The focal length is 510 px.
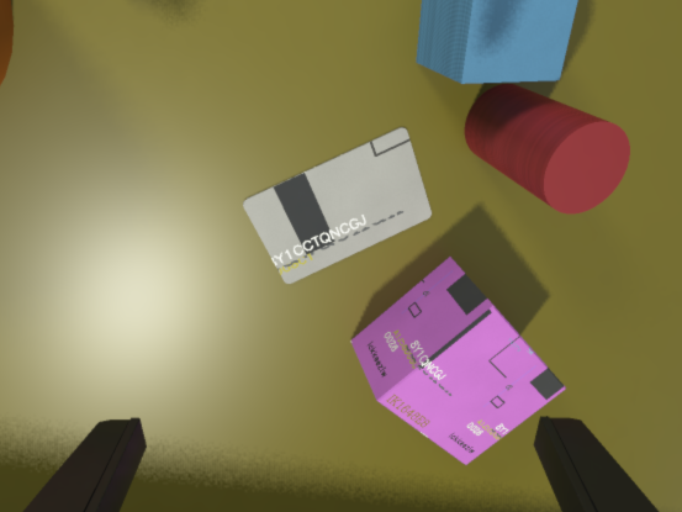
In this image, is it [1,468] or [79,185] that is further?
[1,468]

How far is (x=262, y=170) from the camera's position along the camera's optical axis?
235 mm

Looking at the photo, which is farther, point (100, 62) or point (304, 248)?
point (304, 248)

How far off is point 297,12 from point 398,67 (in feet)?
0.166

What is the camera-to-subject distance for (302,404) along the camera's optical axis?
0.318 m

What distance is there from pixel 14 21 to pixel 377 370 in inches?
8.62

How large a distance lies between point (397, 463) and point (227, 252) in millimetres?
219

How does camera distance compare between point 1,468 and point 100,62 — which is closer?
point 100,62

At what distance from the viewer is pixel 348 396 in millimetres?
325

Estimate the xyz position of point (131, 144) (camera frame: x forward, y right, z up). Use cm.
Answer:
(21.5, -8.8, 4.7)

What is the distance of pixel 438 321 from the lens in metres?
0.266

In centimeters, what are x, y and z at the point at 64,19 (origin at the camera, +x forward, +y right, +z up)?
(18.7, -10.1, 8.7)

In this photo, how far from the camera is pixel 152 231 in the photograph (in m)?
0.236

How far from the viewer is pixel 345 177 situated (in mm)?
247

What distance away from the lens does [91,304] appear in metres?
0.246

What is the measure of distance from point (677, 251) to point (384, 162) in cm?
22.7

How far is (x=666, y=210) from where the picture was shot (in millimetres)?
318

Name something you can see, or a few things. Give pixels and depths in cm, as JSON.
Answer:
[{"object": "block", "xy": [495, 28], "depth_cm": 18.5}, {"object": "cylinder", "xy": [548, 147], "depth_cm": 19.6}, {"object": "box", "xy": [453, 364], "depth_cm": 26.2}, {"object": "card", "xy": [341, 206], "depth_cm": 25.5}]
